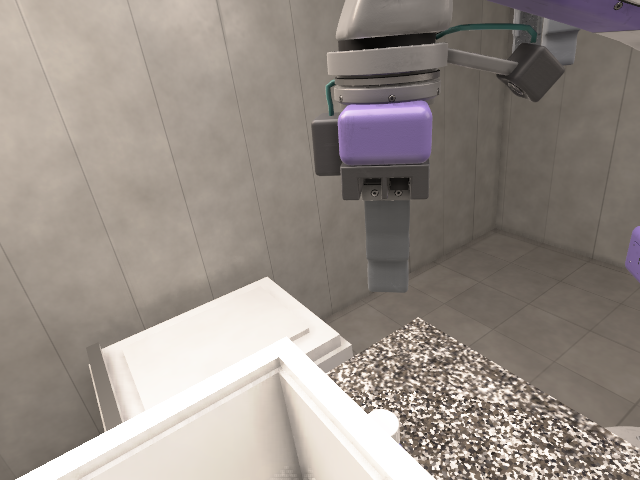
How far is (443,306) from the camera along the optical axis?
221.2 centimetres

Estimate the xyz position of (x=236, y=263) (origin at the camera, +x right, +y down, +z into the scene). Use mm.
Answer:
(-372, 105, 1829)

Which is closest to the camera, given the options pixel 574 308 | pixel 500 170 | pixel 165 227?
pixel 165 227

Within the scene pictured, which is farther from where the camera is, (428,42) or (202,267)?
(202,267)

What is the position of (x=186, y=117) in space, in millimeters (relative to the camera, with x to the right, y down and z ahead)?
(-495, -454, 1522)

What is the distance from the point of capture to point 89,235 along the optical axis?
1457mm

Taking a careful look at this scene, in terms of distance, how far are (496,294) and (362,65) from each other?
7.456 feet

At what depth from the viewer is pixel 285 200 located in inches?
73.81

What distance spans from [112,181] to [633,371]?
215.4cm

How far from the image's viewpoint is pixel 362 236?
2220 millimetres

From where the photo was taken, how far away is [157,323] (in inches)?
67.04

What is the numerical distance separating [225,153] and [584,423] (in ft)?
4.751

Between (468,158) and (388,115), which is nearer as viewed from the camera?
(388,115)

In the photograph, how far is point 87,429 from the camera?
1.670m

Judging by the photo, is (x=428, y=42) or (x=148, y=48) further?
(x=148, y=48)

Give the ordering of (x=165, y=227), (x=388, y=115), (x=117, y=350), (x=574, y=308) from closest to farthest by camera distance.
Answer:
(x=388, y=115) < (x=117, y=350) < (x=165, y=227) < (x=574, y=308)

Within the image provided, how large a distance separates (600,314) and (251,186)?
5.836ft

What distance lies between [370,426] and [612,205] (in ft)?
8.216

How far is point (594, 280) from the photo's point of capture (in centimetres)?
224.9

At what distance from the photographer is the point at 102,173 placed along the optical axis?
1421mm

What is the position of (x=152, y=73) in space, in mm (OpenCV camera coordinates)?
(-577, -574, 1415)

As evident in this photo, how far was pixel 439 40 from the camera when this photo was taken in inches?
83.03

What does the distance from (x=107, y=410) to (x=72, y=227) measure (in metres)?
0.642
